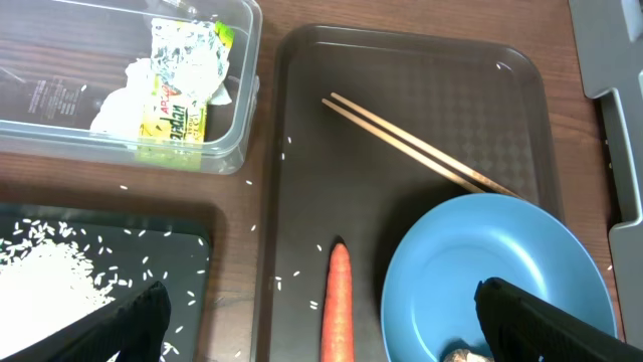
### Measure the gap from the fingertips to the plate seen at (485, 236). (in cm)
~27cm.

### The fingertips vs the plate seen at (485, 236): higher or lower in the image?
Lower.

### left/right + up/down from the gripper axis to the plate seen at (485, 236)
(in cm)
Right by 16cm, then down by 11cm.

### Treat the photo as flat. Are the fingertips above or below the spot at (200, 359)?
Above.

